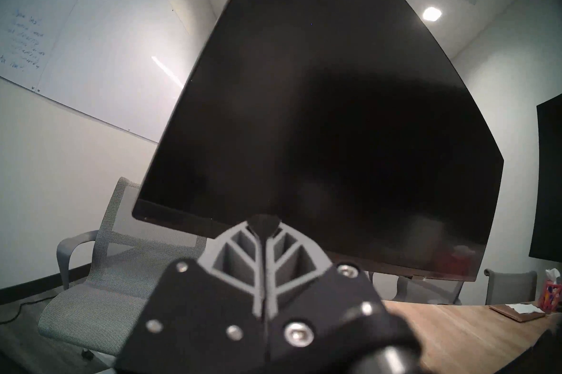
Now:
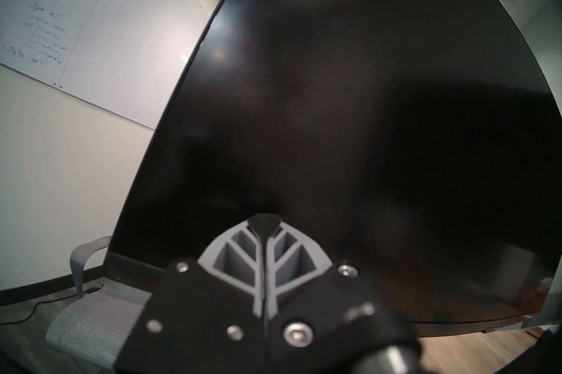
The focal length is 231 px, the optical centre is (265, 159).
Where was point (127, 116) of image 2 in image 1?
[100, 117]
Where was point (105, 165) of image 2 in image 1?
[80, 166]
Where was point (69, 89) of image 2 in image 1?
[45, 92]
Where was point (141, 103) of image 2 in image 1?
[114, 104]
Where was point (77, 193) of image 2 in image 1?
[54, 194]
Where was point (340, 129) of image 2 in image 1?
[265, 121]
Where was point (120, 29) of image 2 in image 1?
[94, 32]
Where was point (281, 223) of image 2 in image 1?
on the gripper
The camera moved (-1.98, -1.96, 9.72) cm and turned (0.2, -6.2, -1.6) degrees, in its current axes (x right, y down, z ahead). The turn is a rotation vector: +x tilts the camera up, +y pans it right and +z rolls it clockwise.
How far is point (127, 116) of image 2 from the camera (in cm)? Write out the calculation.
Same point in image 1: (100, 117)
Lens distortion: too large to triangulate
Estimated depth ≈ 153.3 cm
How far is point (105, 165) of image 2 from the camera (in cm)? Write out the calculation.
Same point in image 1: (80, 166)
Lens distortion: too large to triangulate
Estimated depth ≈ 144.8 cm
